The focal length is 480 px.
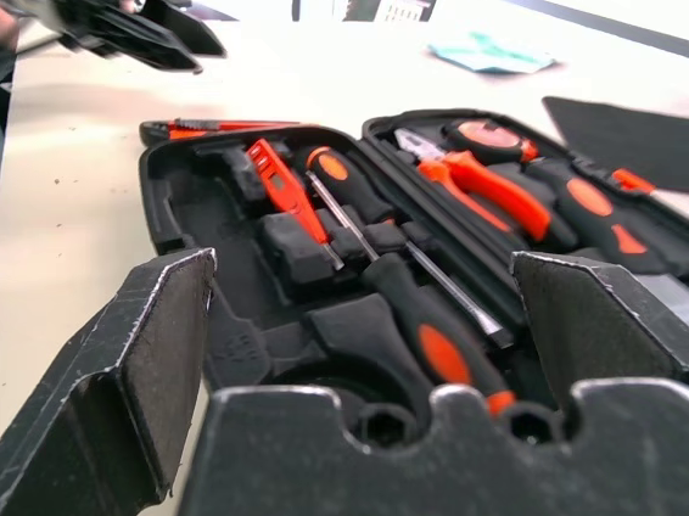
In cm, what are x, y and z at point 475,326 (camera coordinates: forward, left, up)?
(21.9, -5.9, -3.1)

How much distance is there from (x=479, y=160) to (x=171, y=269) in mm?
302

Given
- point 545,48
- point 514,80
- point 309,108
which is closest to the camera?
point 309,108

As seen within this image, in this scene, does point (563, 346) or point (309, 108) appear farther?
point (309, 108)

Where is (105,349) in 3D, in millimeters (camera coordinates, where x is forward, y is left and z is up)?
(61, 31, -12)

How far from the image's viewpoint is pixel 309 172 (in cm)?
30.1

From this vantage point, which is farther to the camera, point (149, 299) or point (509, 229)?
point (509, 229)

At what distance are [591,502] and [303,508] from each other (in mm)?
25

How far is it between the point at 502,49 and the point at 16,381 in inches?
26.23

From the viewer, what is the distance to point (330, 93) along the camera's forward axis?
1.586ft

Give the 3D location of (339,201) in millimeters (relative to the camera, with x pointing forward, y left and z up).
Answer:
(287, 3, 34)

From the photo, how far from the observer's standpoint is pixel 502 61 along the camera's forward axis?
620 millimetres

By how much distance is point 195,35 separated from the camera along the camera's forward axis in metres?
0.367

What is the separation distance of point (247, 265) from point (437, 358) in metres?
0.108

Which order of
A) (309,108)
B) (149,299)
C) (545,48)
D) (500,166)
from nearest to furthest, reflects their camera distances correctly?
(149,299)
(500,166)
(309,108)
(545,48)

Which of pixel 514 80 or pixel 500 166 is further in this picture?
pixel 514 80

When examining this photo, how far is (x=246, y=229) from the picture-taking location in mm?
271

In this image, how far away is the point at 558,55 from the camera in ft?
2.329

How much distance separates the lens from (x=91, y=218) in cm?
27.4

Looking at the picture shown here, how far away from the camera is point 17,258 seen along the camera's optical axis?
0.789 feet

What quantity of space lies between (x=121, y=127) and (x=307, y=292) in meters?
0.235

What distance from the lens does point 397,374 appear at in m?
0.182

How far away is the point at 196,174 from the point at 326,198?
90 millimetres
